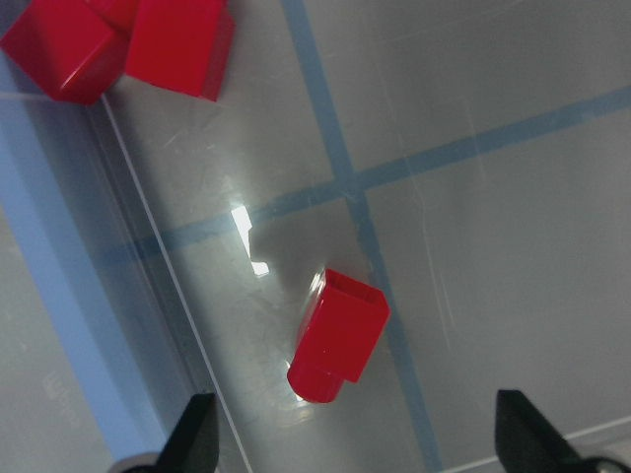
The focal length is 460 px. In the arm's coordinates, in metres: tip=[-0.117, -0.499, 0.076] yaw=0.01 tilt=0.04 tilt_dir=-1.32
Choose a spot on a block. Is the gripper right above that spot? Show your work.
Block: pixel (340, 340)
Where the gripper would land: (345, 351)
Offset right in the picture ≈ -0.002 m
Offset up in the picture ≈ 0.006 m
Picture right, in the arm's axes = (cos(yaw), sin(yaw)) = (cos(0.01), sin(0.01)) = (1.000, 0.010)
Picture up, in the arm's axes = (-sin(yaw), cos(yaw)) = (-0.010, 1.000)
Move = offset right · picture right + offset up · picture up = -0.002 · (1.000, 0.010) + 0.006 · (-0.010, 1.000) = (-0.002, 0.006) m
New position = tip + move = (-0.117, -0.499) + (-0.002, 0.006) = (-0.119, -0.493) m
Length of the move = √((-0.002)² + 0.006²) = 0.006 m
Lined up (within 0.02 m)? 0.006 < 0.02, so yes
